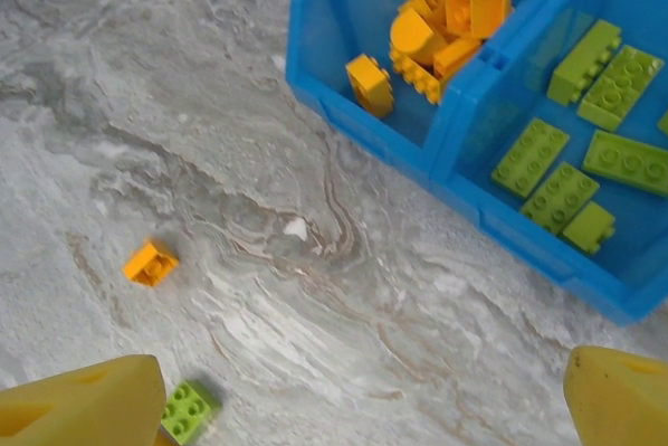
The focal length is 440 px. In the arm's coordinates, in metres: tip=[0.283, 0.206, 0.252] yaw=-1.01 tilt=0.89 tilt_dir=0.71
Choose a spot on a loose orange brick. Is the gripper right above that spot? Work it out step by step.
Loose orange brick: pixel (150, 262)
Spot straight below the gripper: (429, 396)
Error right in the image ≈ -0.217 m
Error up in the image ≈ 0.106 m
Image right, in the arm's axes = (cos(yaw), sin(yaw)) = (cos(-1.01), sin(-1.01)) = (0.532, -0.847)
Image up, in the arm's axes = (-sin(yaw), cos(yaw)) = (0.847, 0.532)
Move = error right × image right + error up × image up = -0.217 × (0.532, -0.847) + 0.106 × (0.847, 0.532) = (-0.026, 0.240) m
Target = tip + move = (0.283, 0.206) + (-0.026, 0.240) = (0.257, 0.446) m
Length of the move = √((-0.026)² + 0.240²) = 0.241 m
Lined up (within 0.02 m)? 0.241 ≥ 0.02, so no
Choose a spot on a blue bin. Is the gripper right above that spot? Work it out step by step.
Blue bin: pixel (335, 106)
Spot straight below the gripper: (429, 396)
Error right in the image ≈ -0.051 m
Error up in the image ≈ 0.208 m
Image right, in the arm's axes = (cos(yaw), sin(yaw)) = (cos(-1.01), sin(-1.01)) = (0.532, -0.847)
Image up, in the arm's axes = (-sin(yaw), cos(yaw)) = (0.847, 0.532)
Move = error right × image right + error up × image up = -0.051 × (0.532, -0.847) + 0.208 × (0.847, 0.532) = (0.149, 0.154) m
Target = tip + move = (0.283, 0.206) + (0.149, 0.154) = (0.432, 0.360) m
Length of the move = √(0.149² + 0.154²) = 0.214 m
Lined up (within 0.02 m)? 0.214 ≥ 0.02, so no
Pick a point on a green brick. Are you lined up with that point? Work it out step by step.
Green brick: pixel (188, 407)
Spot straight below the gripper: (429, 396)
Error right in the image ≈ -0.171 m
Error up in the image ≈ -0.004 m
Image right, in the arm's axes = (cos(yaw), sin(yaw)) = (cos(-1.01), sin(-1.01)) = (0.532, -0.847)
Image up, in the arm's axes = (-sin(yaw), cos(yaw)) = (0.847, 0.532)
Move = error right × image right + error up × image up = -0.171 × (0.532, -0.847) + (-0.004) × (0.847, 0.532) = (-0.094, 0.143) m
Target = tip + move = (0.283, 0.206) + (-0.094, 0.143) = (0.189, 0.349) m
Length of the move = √((-0.094)² + 0.143²) = 0.171 m
Lined up (within 0.02 m)? 0.171 ≥ 0.02, so no
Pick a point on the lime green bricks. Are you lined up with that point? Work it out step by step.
Lime green bricks: pixel (630, 163)
Spot straight below the gripper: (429, 396)
Error right in the image ≈ 0.163 m
Error up in the image ≈ 0.155 m
Image right, in the arm's axes = (cos(yaw), sin(yaw)) = (cos(-1.01), sin(-1.01)) = (0.532, -0.847)
Image up, in the arm's axes = (-sin(yaw), cos(yaw)) = (0.847, 0.532)
Move = error right × image right + error up × image up = 0.163 × (0.532, -0.847) + 0.155 × (0.847, 0.532) = (0.218, -0.056) m
Target = tip + move = (0.283, 0.206) + (0.218, -0.056) = (0.501, 0.150) m
Length of the move = √(0.218² + (-0.056)²) = 0.225 m
Lined up (within 0.02 m)? 0.225 ≥ 0.02, so no
